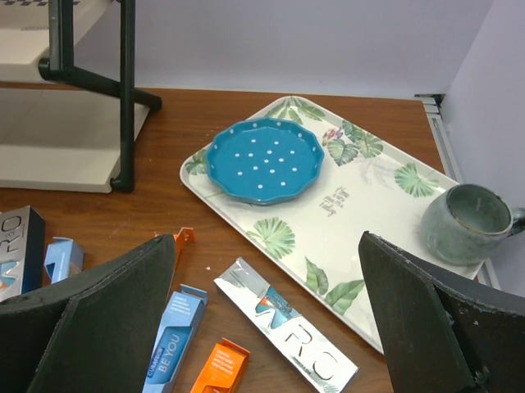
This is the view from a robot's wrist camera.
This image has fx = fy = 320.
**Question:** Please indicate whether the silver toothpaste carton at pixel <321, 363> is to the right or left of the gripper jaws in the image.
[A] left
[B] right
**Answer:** B

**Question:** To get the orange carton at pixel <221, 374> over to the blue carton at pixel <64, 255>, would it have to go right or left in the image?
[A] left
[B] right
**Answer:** A

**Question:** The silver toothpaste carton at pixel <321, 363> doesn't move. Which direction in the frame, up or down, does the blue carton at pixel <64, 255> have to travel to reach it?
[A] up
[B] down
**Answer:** B

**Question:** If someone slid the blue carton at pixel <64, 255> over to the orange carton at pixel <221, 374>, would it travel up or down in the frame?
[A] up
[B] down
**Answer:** B

